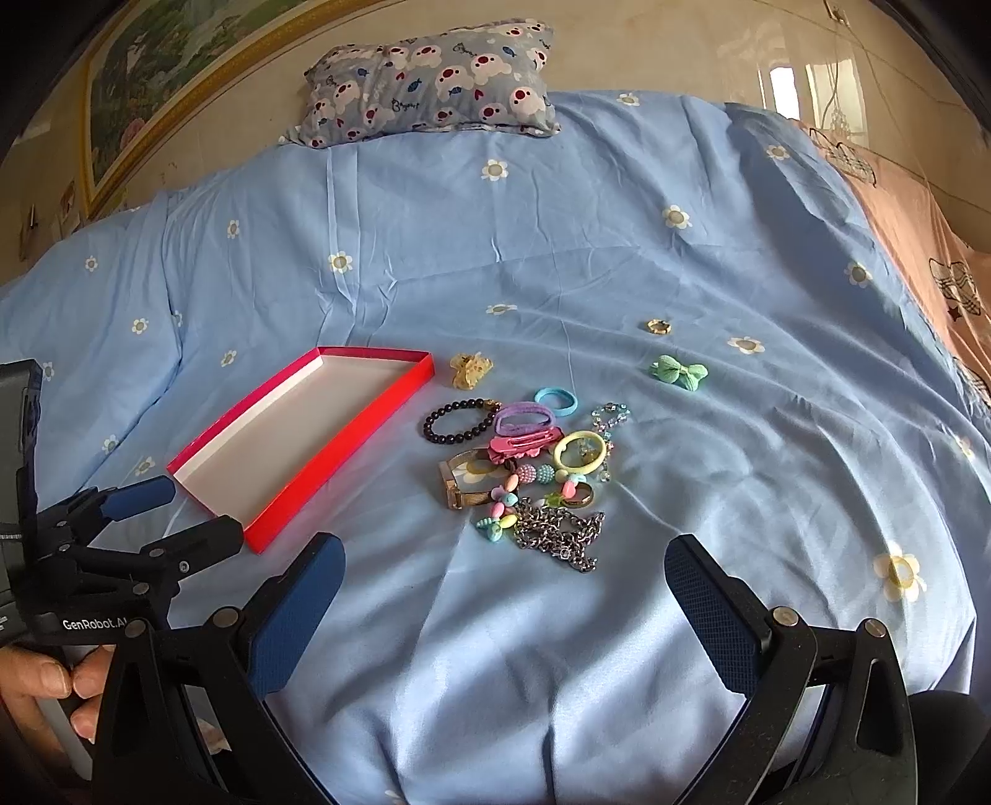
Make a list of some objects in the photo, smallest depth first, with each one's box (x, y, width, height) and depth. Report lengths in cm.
silver metal chain: [515, 498, 90, 75], 22.1 cm
gold metal bracelet: [439, 448, 53, 62], 25.2 cm
pink hair clip: [488, 427, 76, 37], 28.0 cm
purple hair tie: [494, 401, 62, 36], 30.9 cm
colorful bead bracelet: [591, 402, 39, 80], 31.0 cm
green bow hair clip: [650, 355, 59, 36], 31.1 cm
red open box: [167, 347, 267, 205], 34.8 cm

